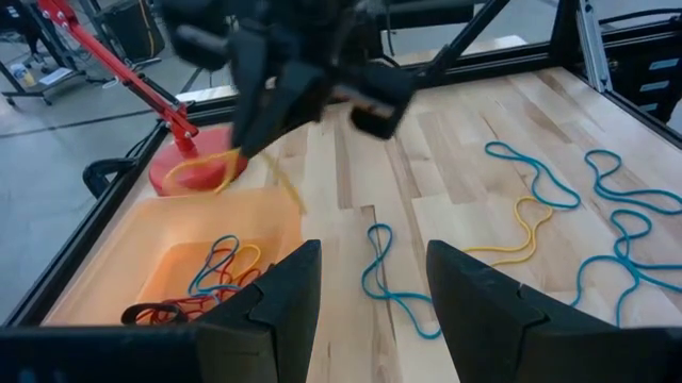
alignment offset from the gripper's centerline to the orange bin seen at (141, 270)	9.4 inches to the left / 6.2 inches down.
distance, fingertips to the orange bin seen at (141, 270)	14.6 inches.
